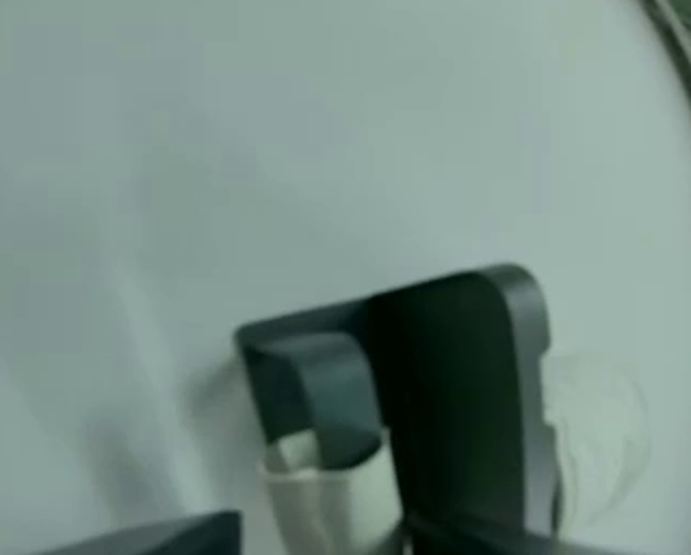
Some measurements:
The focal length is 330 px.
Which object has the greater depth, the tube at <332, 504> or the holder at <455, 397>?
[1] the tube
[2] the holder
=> [2]
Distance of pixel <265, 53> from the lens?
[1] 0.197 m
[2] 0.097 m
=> [1]
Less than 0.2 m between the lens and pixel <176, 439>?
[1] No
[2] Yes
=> [2]
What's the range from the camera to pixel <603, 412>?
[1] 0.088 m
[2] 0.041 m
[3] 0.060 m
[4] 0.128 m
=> [4]
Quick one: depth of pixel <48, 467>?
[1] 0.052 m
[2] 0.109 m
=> [2]
